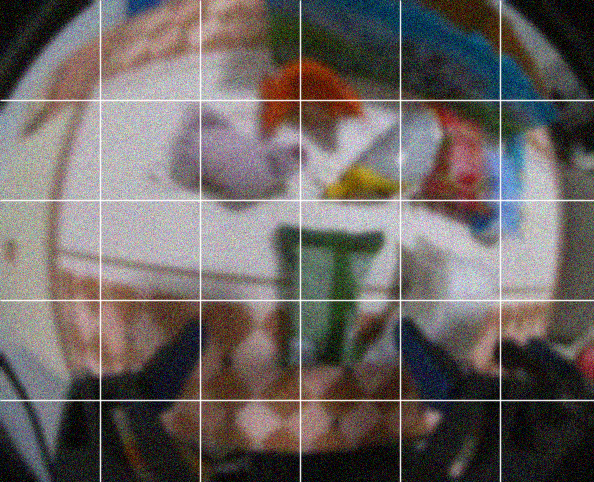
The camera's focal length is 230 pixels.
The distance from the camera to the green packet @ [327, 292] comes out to 14.8 centimeters.
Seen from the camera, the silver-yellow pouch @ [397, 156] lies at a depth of 15.4 centimeters.
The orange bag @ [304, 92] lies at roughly 14.3 centimeters from the camera.
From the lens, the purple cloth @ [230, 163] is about 13.8 centimeters away.
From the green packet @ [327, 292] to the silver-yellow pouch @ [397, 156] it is 11.7 centimeters.
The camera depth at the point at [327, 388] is 18.6 centimeters.
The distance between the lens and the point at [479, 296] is 13.6 centimeters.
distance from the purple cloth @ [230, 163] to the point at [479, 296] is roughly 21.0 centimeters
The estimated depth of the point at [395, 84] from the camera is 17.3 centimeters.
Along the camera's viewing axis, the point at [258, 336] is 18.1 centimeters out.
